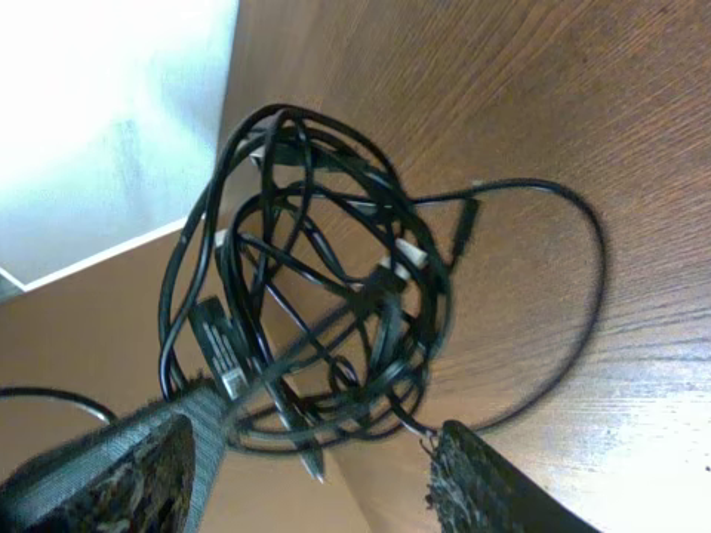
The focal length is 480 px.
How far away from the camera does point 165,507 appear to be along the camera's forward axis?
0.249 feet

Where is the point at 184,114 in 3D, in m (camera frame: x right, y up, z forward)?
(-0.221, 0.196, 0.603)

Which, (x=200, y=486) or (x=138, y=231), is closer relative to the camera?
(x=200, y=486)

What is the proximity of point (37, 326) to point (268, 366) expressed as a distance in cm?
86.2

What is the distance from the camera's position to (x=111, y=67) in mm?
458

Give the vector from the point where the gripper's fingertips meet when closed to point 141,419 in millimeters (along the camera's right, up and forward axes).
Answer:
(-60, -14, 53)

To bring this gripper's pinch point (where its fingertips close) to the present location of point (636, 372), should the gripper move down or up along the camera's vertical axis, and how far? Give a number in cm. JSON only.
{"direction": "down", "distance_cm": 2.2}

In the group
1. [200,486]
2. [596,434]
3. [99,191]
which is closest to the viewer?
[200,486]

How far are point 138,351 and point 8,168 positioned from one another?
442 millimetres

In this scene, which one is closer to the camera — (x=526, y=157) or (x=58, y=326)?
(x=526, y=157)

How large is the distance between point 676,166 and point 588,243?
0.060m

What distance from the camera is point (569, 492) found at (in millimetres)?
358

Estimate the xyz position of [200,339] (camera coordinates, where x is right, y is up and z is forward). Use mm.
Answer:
(-50, -24, 152)

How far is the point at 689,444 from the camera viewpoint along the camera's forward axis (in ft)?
0.848

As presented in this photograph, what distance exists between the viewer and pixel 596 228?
24.9 cm

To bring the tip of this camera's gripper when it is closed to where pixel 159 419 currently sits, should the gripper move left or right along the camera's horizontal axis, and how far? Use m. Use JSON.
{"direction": "left", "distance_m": 0.053}

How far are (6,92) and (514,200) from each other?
0.448m

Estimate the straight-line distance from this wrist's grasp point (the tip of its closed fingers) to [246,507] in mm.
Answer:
870

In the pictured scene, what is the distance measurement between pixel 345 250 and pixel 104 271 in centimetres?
60.2

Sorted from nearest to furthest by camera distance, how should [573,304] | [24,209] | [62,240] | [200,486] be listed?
[200,486], [573,304], [24,209], [62,240]

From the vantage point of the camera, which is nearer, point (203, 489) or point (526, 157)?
point (203, 489)

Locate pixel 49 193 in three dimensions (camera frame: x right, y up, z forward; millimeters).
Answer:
(-403, 97, 600)

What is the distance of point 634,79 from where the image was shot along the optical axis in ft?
0.671

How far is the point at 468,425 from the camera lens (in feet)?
1.443

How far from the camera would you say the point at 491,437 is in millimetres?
416

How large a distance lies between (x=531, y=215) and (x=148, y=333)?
2.579ft

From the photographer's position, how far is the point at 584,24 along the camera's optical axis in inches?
8.31
